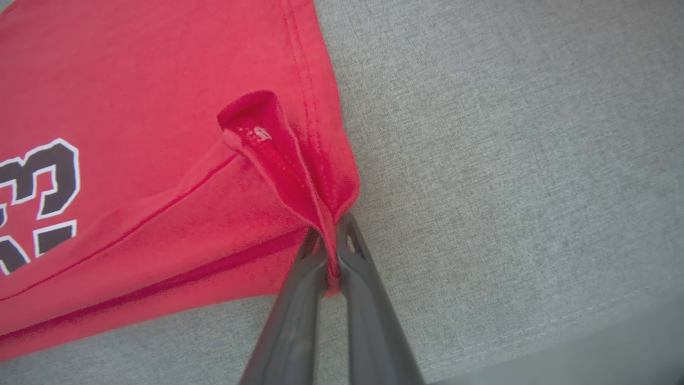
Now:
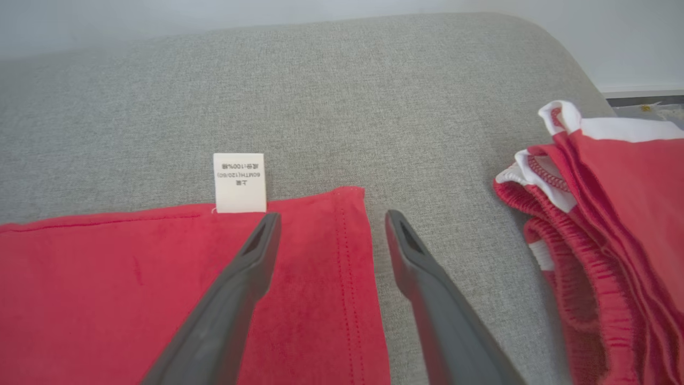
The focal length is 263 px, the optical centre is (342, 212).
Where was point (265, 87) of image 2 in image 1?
out of view
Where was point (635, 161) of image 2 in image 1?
out of view
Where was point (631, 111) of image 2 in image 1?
out of view
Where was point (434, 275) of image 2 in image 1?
on the gripper
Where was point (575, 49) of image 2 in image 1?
out of view
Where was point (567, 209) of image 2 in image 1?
out of view
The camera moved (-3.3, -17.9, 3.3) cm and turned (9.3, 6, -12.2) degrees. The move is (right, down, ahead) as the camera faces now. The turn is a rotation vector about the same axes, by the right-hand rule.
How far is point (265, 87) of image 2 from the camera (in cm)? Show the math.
Same point in image 1: out of view, so can't triangulate
Depth: about 20.3 cm
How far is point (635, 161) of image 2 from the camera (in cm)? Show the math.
Same point in image 1: out of view, so can't triangulate
Depth: about 14.5 cm
